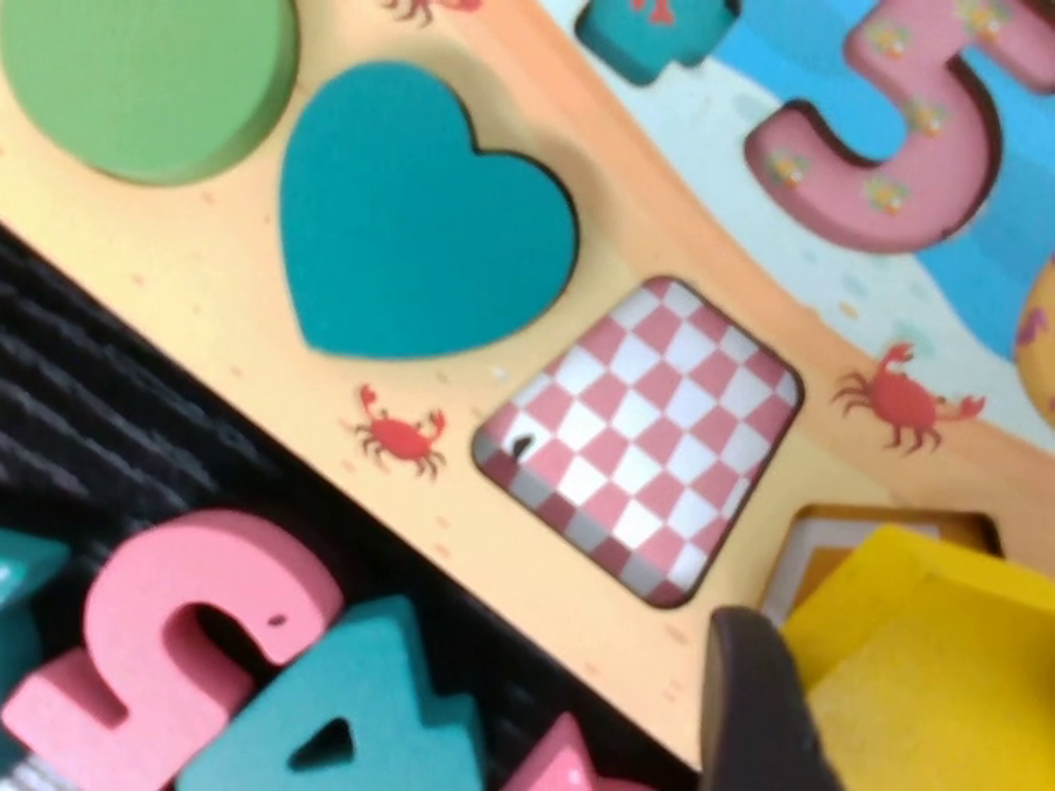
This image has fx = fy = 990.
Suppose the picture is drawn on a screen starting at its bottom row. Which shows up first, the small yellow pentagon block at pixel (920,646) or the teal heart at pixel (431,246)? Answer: the small yellow pentagon block
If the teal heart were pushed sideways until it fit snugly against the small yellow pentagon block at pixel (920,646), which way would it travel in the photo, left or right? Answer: right
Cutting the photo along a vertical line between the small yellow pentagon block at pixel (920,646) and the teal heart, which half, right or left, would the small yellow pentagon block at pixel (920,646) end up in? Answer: right
